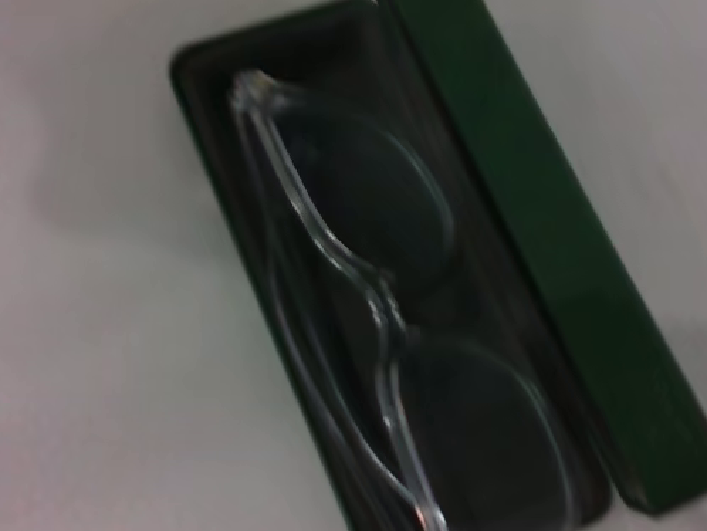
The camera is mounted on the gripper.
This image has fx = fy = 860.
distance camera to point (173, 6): 278 mm
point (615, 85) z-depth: 273 mm
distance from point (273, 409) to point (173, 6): 132 mm
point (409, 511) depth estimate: 220 mm
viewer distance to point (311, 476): 233 mm
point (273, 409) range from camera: 239 mm
